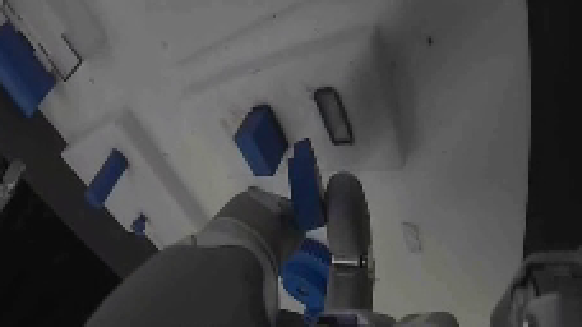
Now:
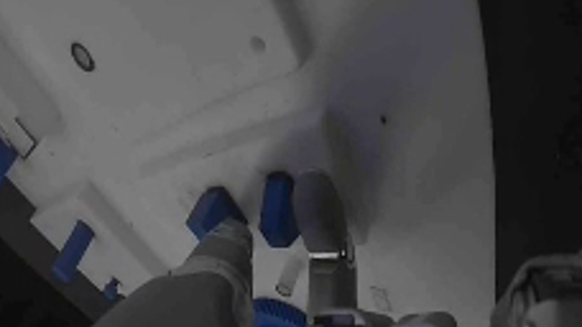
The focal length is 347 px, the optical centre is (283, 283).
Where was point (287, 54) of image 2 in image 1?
out of view
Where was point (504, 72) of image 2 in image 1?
[543, 6]
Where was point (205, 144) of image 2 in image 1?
[254, 63]
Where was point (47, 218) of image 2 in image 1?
[78, 150]
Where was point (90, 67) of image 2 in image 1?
out of view
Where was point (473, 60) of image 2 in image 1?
out of view
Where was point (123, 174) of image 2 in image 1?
[165, 99]
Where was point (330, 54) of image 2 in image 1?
out of view
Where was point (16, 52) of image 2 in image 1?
out of view
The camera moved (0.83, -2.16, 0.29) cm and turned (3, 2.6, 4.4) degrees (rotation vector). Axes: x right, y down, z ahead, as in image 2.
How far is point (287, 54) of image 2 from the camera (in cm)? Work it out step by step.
In image 1: out of view, so can't triangulate
Depth by eye ≈ 9.2 cm
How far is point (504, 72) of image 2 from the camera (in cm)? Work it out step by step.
In image 1: (543, 6)
Lens distortion: too large to triangulate
Depth by eye ≈ 7.9 cm
